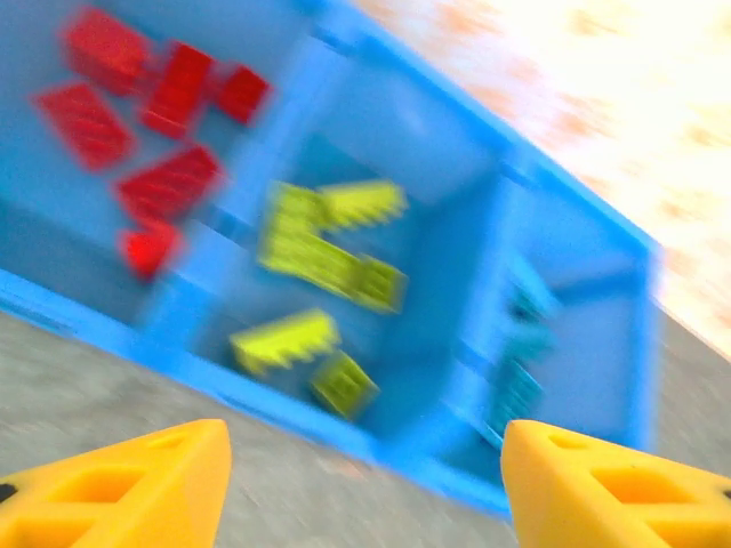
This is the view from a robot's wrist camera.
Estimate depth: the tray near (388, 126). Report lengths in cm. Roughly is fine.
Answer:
34 cm.
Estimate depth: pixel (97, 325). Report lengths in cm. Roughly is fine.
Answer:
22 cm.
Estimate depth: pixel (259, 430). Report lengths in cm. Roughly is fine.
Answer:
30 cm.
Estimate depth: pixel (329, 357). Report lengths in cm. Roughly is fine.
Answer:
33 cm.
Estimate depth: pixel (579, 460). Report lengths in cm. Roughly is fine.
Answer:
7 cm.
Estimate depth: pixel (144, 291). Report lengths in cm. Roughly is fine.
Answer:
28 cm.
